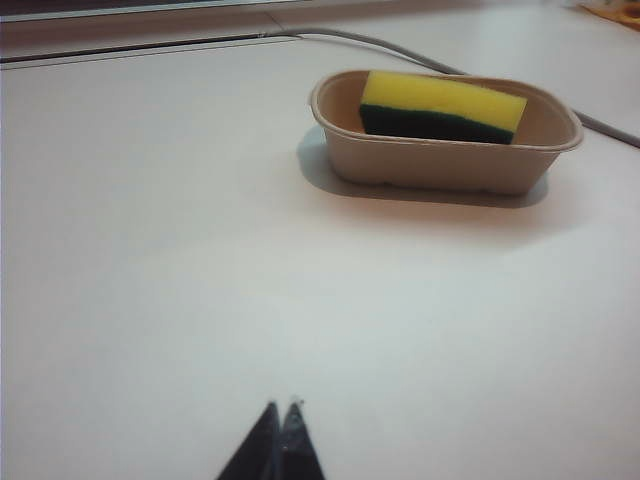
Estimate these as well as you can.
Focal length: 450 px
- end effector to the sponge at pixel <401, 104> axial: 25 cm
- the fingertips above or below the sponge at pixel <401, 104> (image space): below
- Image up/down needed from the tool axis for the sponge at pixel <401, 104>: up
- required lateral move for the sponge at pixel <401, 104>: right
